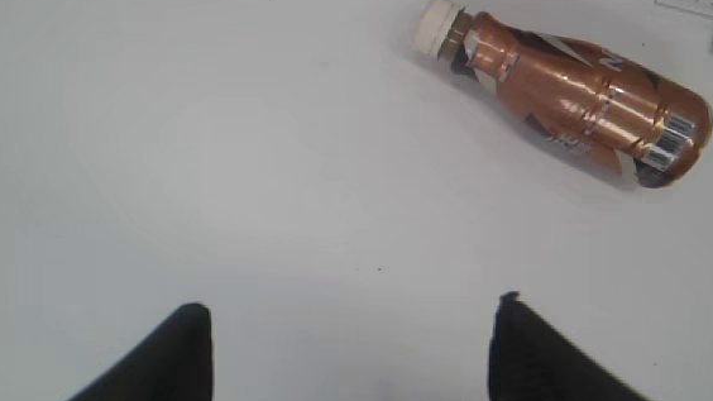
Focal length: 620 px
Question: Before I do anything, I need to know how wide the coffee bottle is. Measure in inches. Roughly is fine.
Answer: 2

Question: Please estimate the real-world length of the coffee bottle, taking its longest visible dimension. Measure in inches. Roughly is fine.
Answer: 6

